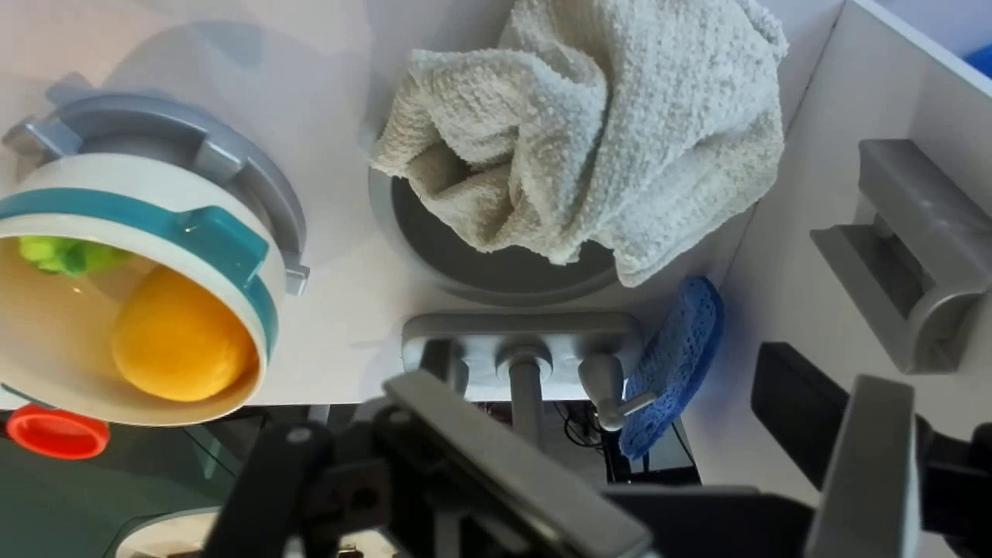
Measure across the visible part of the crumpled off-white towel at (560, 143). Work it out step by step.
Real span ≈ 17.2 cm
Edges: (378, 143), (783, 143)
Apparent span = 783 − 378 = 405 px
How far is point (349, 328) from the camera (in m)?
0.369
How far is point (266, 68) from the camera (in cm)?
24.5
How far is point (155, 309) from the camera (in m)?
0.243
